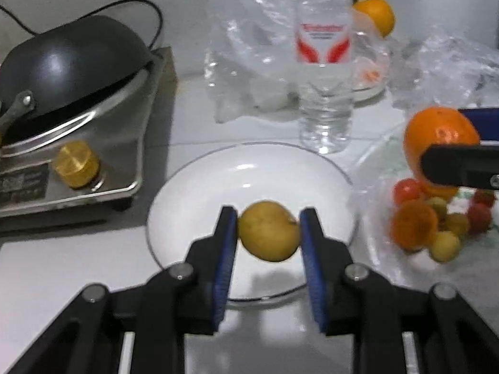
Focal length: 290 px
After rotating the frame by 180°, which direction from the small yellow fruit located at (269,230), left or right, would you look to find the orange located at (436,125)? left
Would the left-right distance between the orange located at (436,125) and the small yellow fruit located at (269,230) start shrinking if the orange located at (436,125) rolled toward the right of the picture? no
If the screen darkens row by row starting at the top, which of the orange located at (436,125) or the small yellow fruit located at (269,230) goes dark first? the orange
